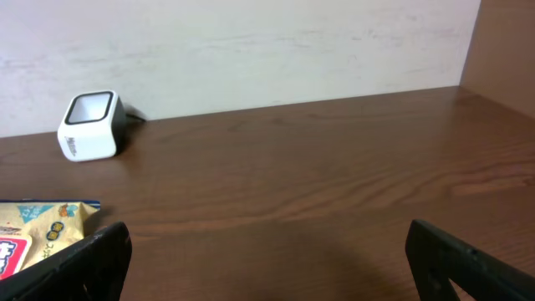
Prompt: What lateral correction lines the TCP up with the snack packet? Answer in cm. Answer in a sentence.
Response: Compared with the fingertips, the snack packet sits off to the side by 23.5 cm left.

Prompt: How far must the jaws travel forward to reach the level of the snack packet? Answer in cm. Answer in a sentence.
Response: To be level with the snack packet, the gripper must still advance 15.0 cm.

